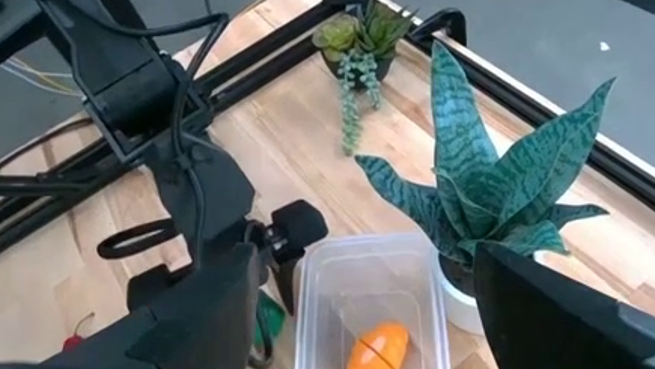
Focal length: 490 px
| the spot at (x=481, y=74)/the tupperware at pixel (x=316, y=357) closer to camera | the tupperware at pixel (x=316, y=357) |
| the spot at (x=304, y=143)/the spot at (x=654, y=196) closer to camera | the spot at (x=654, y=196) |
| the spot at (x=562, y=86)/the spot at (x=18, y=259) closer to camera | the spot at (x=18, y=259) |
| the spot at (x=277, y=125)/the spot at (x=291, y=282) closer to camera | the spot at (x=291, y=282) |
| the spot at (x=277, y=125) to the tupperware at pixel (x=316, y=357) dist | 34 centimeters |
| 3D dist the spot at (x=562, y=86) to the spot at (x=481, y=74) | 126 centimeters |
